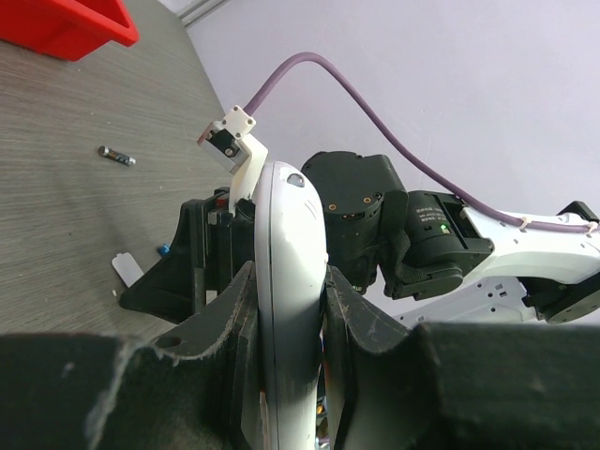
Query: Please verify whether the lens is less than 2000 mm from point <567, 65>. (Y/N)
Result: Y.
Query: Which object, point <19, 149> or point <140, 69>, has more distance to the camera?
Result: point <140, 69>
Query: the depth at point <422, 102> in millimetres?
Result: 763
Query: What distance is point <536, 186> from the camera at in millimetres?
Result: 738
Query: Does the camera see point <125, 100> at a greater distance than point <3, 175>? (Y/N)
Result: Y.
